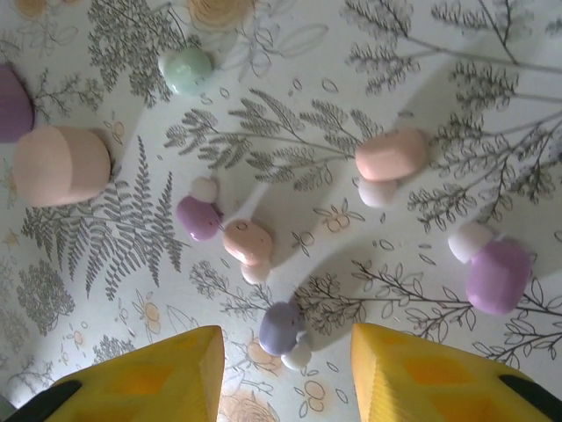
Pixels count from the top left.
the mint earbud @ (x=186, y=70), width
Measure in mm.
About 21 mm across.
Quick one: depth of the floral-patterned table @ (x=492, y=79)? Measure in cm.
Its depth is about 10.0 cm.
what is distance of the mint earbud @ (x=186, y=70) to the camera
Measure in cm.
The camera is 14.0 cm from the mint earbud @ (x=186, y=70).
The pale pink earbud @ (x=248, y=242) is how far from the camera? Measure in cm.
About 13.4 cm from the camera.
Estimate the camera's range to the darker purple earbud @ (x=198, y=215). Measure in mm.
146 mm.
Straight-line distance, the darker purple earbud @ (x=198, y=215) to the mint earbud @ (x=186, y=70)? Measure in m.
My estimate is 0.060 m.
